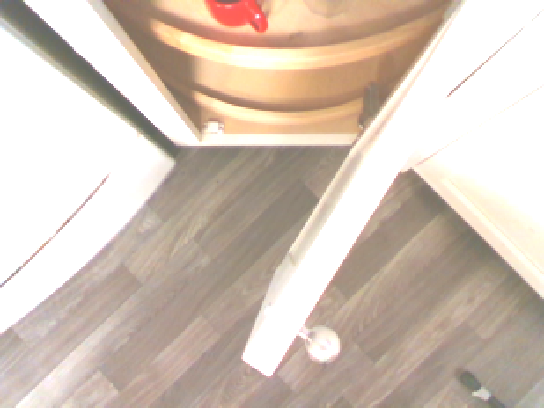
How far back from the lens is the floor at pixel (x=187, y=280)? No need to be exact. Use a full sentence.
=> The scene depth at the floor at pixel (x=187, y=280) is 1.09m.
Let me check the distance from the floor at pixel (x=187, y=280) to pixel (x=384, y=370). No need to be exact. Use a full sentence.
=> The direct distance between the floor at pixel (x=187, y=280) and pixel (x=384, y=370) works out to 0.45m.
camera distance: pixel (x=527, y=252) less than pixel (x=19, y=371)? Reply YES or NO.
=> YES
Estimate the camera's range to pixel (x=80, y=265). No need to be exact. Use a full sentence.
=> Pixel (x=80, y=265) is at a depth of 0.98m.
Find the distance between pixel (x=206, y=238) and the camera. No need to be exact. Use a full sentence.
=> From the viewpoint of this photo, pixel (x=206, y=238) is 1.10m away.
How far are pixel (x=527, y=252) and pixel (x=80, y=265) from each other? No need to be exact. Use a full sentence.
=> The segment joining pixel (x=527, y=252) and pixel (x=80, y=265) has a length of 0.82m.
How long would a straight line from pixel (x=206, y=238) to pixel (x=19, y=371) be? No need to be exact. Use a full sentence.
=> distance from pixel (x=206, y=238) to pixel (x=19, y=371) is roughly 0.48m
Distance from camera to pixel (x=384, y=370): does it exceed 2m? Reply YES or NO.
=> NO
